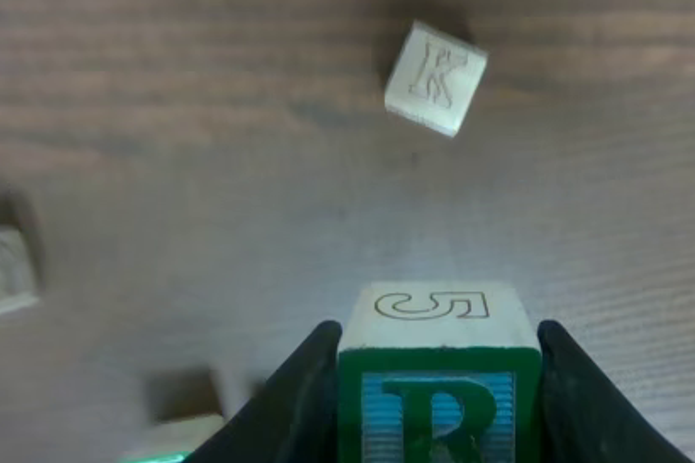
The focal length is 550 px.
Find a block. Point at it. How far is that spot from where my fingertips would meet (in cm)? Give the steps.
Where the fingertips would meet: at (424, 354), depth ~ 9.5 cm
Block: at (438, 365), depth ~ 7.4 cm
Ahead = object depth - fingertip depth = 7.4 - 9.5 = -2.1 cm
Right of the fingertips ~ 0.2 cm
Down from the fingertips ~ -0.6 cm
Distance = sqrt(ahead**2 + right**2 + down**2) = sqrt((-2.1)**2 + 0.2**2 + (-0.6)**2) = 2.2 cm
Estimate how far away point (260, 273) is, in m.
0.227
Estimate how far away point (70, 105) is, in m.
0.226
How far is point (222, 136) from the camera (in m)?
0.227
